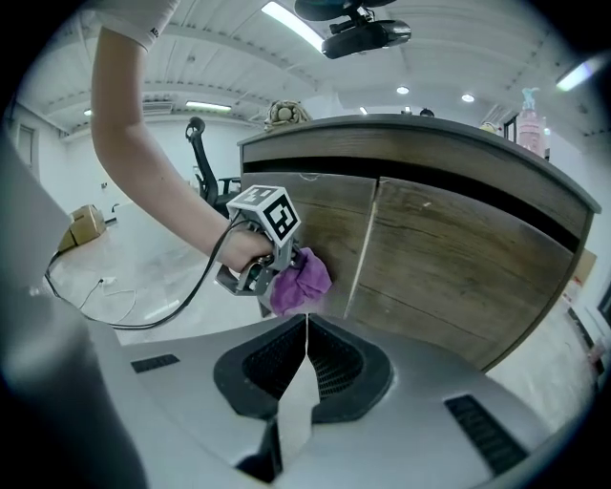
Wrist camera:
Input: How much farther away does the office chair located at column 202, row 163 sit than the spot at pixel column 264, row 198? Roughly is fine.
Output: 65cm
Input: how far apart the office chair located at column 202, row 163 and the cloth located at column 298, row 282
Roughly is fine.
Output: 113cm
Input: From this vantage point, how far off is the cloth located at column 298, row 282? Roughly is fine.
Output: 29cm
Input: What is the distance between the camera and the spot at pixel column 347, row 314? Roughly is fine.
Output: 32cm
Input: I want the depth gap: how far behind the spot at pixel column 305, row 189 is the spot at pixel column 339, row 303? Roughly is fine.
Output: 4cm
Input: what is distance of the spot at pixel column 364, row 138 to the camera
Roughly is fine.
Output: 18cm
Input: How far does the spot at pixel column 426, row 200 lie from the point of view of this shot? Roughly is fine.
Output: 16cm
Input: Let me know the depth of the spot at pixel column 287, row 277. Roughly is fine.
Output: 30cm
